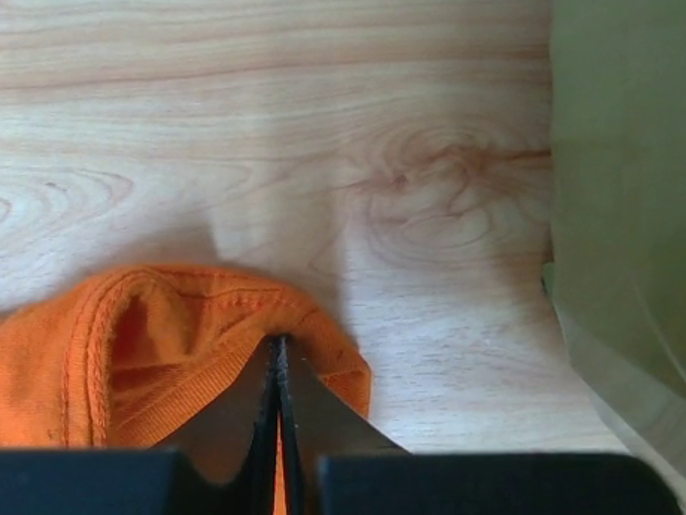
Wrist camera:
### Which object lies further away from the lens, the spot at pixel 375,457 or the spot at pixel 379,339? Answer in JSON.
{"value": "spot at pixel 379,339"}

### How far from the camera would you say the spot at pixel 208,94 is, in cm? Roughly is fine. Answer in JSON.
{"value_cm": 14}

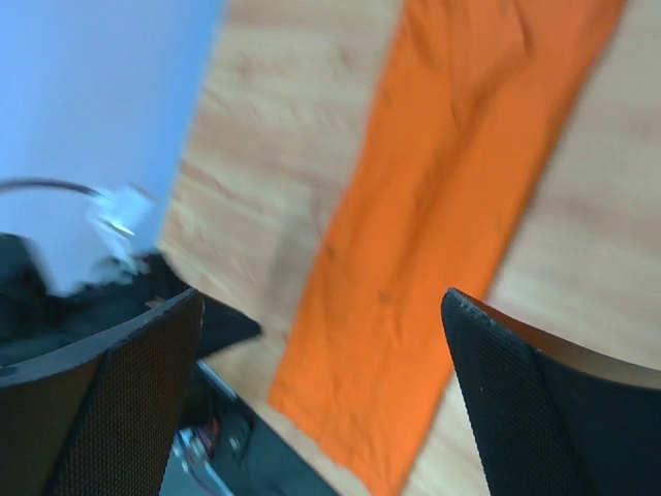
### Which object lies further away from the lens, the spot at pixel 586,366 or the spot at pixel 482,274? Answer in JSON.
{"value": "spot at pixel 482,274"}

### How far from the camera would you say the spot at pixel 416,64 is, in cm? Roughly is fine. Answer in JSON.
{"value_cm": 41}

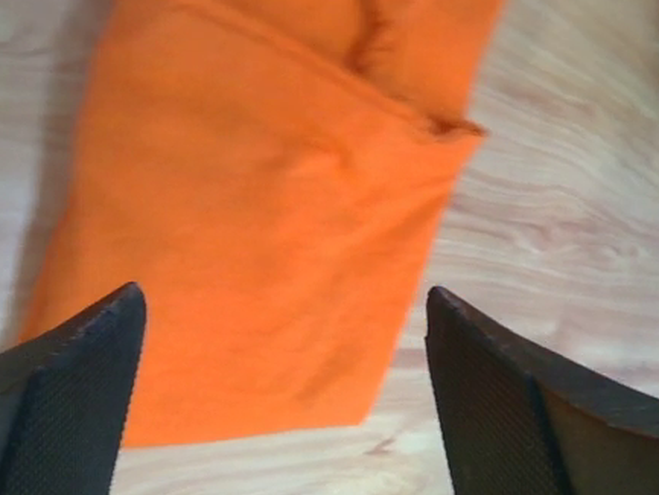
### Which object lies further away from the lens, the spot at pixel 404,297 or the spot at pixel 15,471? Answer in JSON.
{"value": "spot at pixel 404,297"}

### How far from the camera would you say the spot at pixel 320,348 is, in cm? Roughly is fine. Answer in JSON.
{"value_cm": 30}

